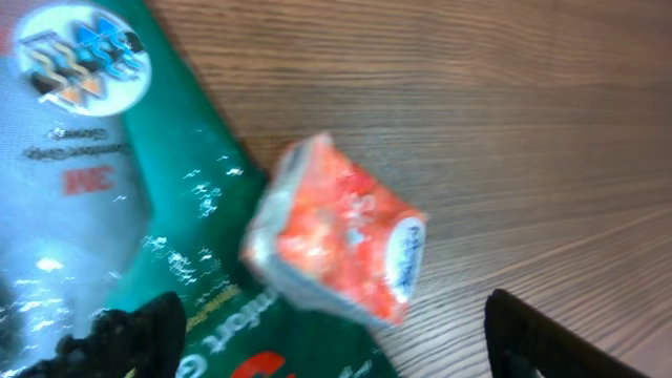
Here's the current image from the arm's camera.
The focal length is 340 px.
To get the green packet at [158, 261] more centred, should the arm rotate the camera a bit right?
no
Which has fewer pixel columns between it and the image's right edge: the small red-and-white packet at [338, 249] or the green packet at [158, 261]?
the small red-and-white packet
